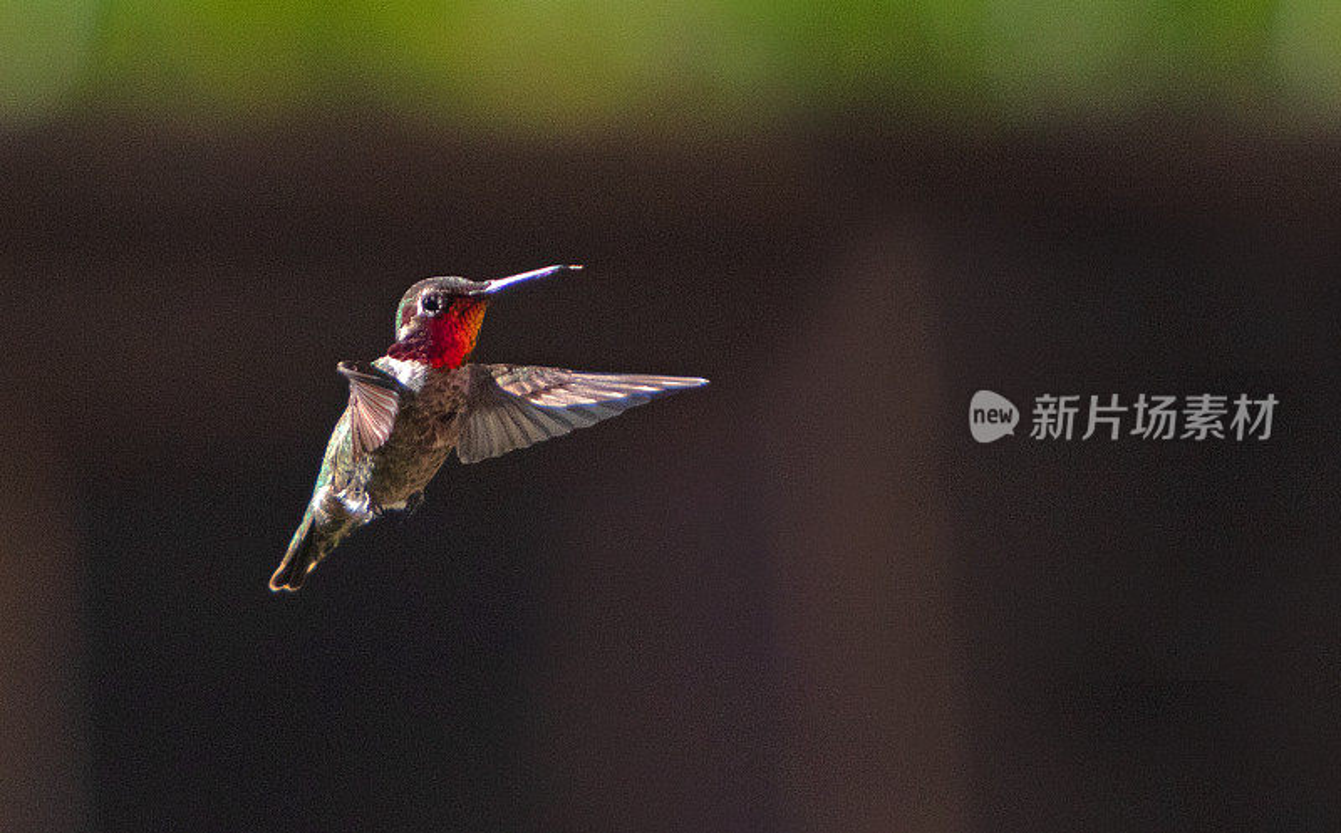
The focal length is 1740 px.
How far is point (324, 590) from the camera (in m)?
0.532
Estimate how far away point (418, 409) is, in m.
0.356
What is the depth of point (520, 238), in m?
0.528
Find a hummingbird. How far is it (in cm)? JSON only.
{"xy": [441, 413], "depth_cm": 36.1}
